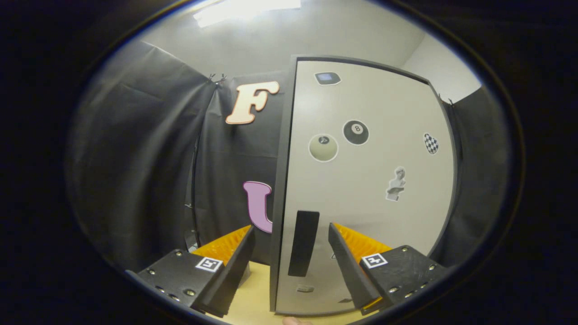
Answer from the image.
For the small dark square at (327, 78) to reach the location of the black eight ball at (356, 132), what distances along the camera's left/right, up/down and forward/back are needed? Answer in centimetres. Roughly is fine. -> right 3 centimeters; down 13 centimeters; back 1 centimeter
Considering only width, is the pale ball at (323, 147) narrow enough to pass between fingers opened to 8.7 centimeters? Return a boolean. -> true
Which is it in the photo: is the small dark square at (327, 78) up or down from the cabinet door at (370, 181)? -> up
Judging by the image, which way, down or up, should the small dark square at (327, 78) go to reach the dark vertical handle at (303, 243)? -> down
